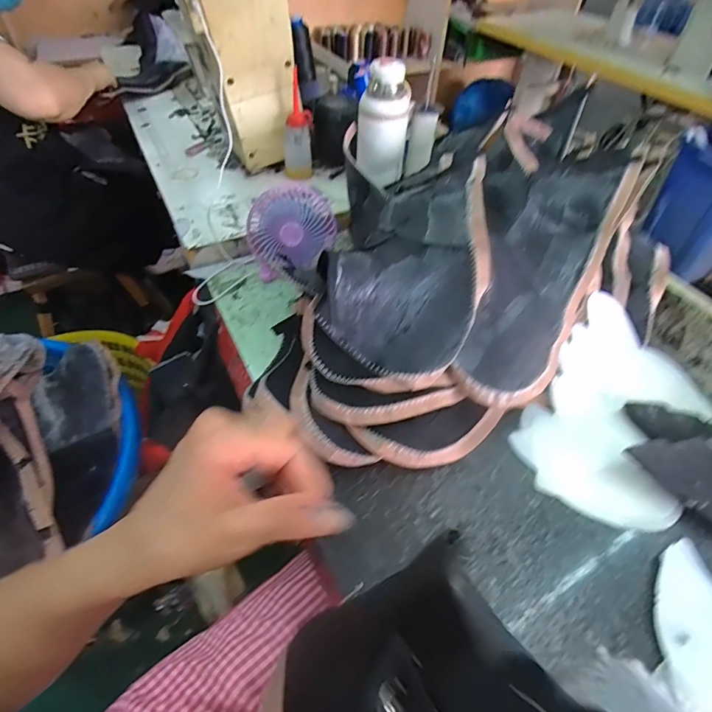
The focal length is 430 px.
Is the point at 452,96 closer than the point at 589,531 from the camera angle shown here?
No

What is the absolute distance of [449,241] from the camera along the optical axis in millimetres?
476

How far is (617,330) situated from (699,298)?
0.378 ft

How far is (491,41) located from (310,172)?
1651 millimetres

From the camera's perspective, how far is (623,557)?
394mm

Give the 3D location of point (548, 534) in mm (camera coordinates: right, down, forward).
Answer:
(182, 169, 408)

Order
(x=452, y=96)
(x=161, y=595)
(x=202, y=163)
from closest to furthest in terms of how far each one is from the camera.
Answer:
(x=202, y=163) → (x=161, y=595) → (x=452, y=96)

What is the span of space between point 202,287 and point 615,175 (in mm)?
606

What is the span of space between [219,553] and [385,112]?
70.2 cm

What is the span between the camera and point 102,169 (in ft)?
3.197

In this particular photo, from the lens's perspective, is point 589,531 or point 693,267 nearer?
point 589,531

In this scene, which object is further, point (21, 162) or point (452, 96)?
point (452, 96)

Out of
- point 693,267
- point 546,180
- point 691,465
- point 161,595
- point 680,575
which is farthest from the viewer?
point 693,267

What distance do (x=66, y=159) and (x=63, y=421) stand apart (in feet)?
2.005

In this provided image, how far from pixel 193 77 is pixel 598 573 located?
4.388 ft

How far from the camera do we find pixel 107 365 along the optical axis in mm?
693

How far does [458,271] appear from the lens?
0.457m

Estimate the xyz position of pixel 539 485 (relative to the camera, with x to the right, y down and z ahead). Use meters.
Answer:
(0.185, 0.130, 0.434)

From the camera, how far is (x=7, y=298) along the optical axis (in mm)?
1475

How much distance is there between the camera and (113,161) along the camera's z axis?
3.236ft

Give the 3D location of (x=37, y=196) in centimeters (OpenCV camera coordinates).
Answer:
(-66.8, -33.5, 90.5)

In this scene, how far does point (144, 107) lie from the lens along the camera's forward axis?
1034 millimetres

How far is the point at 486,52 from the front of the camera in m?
1.972
